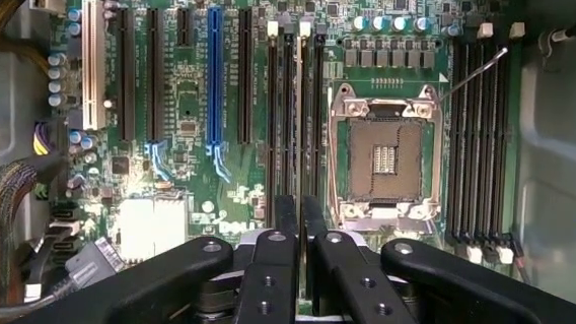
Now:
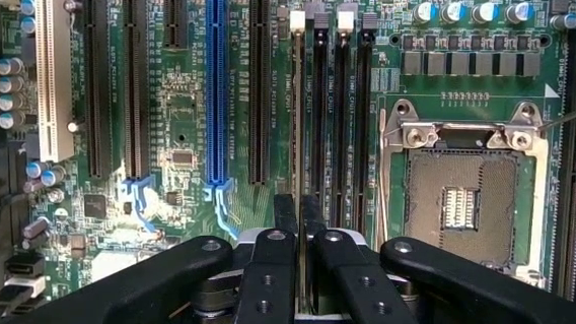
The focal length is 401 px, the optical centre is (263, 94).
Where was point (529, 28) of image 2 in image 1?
[428, 35]
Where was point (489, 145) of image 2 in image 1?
[403, 115]
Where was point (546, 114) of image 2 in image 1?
[440, 93]
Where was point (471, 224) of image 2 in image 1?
[392, 171]
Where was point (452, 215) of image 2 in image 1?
[380, 164]
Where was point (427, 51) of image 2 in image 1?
[361, 50]
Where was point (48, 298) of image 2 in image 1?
[81, 238]
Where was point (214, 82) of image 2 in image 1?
[213, 71]
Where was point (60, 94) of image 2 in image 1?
[98, 80]
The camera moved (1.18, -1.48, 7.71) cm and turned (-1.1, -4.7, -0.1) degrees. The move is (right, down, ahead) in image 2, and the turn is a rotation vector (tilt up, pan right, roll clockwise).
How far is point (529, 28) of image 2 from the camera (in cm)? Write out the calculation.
In image 1: (428, 35)
Lens distortion: small
With the camera's turn undone = (428, 35) rotated by (1.1, 4.7, 0.1) degrees = (469, 25)
Disparity in x = 469 - 529 = -60 px
Pixels from centre = 469 - 263 = 206 px
Depth = (focal length * move right - pixels from centre * move ahead) / disparity = (401 * 1.18 - 206 * 7.71) / (-60) = (473.18 - 1588.26) / (-60) = -1115.08 / (-60) = 18.6 cm
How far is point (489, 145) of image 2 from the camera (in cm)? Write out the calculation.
In image 1: (403, 115)
Lens distortion: small
With the camera's turn undone = (403, 115) rotated by (1.1, 4.7, 0.1) degrees = (441, 108)
Disparity in x = 441 - 489 = -48 px
Pixels from centre = 441 - 263 = 178 px
Depth = (focal length * move right - pixels from centre * move ahead) / disparity = (401 * 1.18 - 178 * 7.71) / (-48) = (473.18 - 1372.38) / (-48) = -899.2 / (-48) = 18.7 cm
